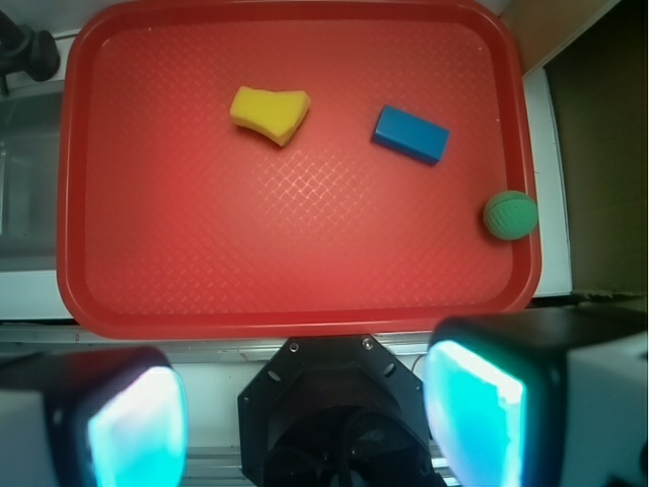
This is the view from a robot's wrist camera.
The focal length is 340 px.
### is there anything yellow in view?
Yes, there's a yellow block-like piece.

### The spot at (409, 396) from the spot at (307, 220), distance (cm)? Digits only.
16.2

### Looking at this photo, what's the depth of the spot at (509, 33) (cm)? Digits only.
28.9

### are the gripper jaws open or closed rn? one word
Open

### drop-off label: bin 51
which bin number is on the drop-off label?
The drop-off label says bin 51.

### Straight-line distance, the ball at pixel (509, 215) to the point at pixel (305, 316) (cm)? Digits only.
18.4

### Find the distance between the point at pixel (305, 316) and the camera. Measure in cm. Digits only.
28.1

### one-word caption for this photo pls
Toys

